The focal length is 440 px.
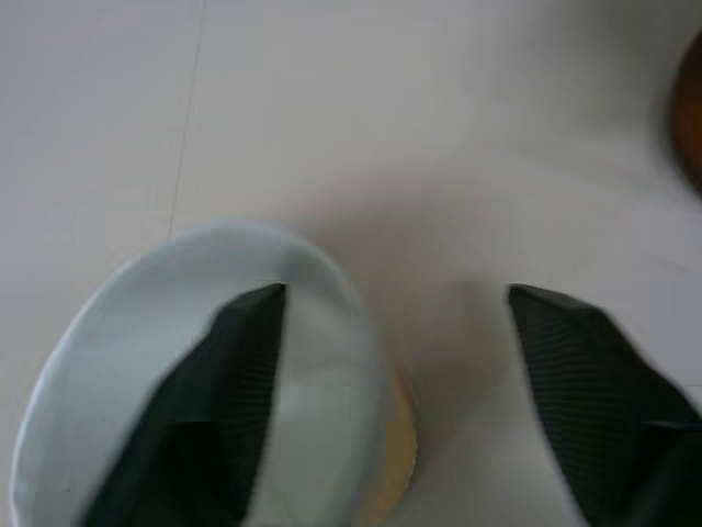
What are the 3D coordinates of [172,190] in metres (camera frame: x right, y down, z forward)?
(-0.104, -0.044, 0.249)

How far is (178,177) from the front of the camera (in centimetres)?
25.2

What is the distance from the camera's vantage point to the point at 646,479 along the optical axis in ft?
0.21

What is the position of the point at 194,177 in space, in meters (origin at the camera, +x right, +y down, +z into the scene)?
(-0.089, -0.051, 0.245)

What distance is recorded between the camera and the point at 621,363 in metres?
0.07

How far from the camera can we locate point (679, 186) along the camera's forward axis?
140mm

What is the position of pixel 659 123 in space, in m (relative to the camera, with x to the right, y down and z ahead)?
(0.107, -0.050, 0.149)

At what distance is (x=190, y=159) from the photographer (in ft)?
0.83

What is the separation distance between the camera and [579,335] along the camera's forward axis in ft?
0.24

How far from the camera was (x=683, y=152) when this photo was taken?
0.455 feet

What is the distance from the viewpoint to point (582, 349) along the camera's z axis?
0.07m

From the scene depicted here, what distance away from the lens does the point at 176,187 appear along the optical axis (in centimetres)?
24.9
